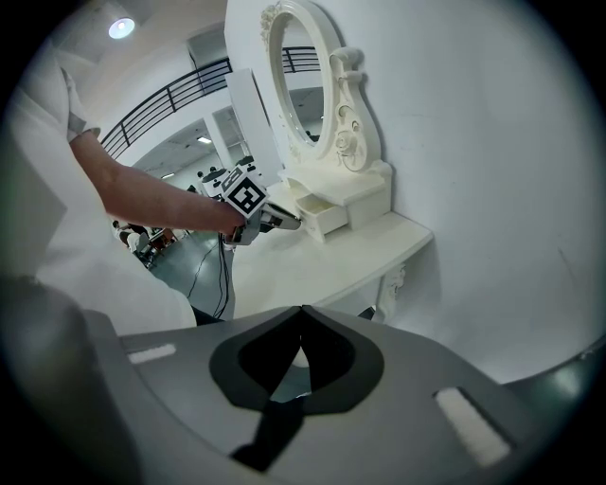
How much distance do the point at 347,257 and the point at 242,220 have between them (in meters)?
0.230

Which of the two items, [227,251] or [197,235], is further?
[197,235]

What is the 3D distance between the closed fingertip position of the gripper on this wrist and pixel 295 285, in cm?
16.5

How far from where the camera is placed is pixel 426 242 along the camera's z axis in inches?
10.35

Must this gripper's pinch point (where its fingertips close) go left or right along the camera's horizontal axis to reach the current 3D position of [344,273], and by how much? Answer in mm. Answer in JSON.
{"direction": "right", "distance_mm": 83}

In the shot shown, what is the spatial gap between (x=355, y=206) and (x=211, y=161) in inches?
211.37

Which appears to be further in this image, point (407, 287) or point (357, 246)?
point (407, 287)

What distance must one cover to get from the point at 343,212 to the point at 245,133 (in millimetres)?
1491

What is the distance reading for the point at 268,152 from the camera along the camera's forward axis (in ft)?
4.420

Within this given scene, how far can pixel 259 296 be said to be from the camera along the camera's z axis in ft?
0.891

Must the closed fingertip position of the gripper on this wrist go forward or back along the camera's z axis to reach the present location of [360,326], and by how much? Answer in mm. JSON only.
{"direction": "back", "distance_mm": 29}

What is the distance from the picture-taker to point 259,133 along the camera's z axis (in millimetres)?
1226

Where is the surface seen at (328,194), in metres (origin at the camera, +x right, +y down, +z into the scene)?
(0.060, -0.111, 0.333)

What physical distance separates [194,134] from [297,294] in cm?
549.7

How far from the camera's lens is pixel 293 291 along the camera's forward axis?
25.9 centimetres

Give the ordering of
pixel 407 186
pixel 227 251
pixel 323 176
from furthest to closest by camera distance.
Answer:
pixel 227 251, pixel 323 176, pixel 407 186

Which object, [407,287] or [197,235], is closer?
[407,287]

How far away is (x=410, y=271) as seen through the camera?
14.26 inches

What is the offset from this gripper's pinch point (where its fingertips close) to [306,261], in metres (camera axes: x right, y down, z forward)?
(0.013, -0.006, 0.205)

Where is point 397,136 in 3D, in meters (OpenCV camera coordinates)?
(0.209, -0.231, 0.243)

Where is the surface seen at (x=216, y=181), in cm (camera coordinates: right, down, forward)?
(-161.2, -109.6, 229.7)

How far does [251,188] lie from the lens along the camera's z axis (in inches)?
9.82

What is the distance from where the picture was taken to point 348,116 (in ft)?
0.935

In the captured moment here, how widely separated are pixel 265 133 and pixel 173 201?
4.824ft

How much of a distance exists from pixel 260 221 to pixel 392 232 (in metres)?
0.302

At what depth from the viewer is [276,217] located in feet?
1.061

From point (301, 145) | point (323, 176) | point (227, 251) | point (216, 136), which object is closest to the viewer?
point (323, 176)
